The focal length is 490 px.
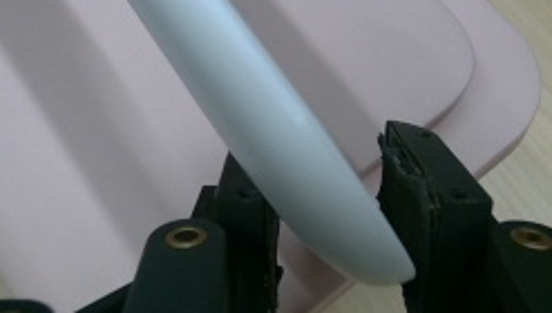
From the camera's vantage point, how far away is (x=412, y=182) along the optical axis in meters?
0.084

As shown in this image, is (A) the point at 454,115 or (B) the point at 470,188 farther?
(A) the point at 454,115

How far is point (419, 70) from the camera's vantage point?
0.527 feet

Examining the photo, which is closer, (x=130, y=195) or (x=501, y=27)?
(x=130, y=195)

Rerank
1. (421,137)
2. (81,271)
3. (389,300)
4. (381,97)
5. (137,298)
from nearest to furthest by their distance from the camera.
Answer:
(137,298), (421,137), (81,271), (381,97), (389,300)

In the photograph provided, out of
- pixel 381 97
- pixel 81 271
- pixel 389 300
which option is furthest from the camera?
pixel 389 300

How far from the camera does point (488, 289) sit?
70 mm

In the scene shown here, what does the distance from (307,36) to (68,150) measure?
3.31 inches

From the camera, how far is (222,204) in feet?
0.259

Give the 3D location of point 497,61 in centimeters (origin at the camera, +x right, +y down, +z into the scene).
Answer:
(8.0, -3.4, 17.1)

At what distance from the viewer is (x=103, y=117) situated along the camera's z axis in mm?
154

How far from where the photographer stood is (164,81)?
0.523 ft

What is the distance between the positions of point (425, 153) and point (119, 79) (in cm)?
10.8

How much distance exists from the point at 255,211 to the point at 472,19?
137 millimetres

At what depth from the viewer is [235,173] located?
87mm

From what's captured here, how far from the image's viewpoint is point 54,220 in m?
0.141

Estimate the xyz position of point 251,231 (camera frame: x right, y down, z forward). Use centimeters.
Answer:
(-0.4, 1.2, 7.9)

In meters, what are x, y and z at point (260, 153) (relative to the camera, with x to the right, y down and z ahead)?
(-0.002, -0.001, 0.067)

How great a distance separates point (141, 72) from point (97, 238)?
0.055 meters

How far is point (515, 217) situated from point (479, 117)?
0.133 metres

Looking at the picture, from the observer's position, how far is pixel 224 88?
65 mm

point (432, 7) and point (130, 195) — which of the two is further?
point (432, 7)

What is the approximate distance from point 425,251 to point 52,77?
132 millimetres
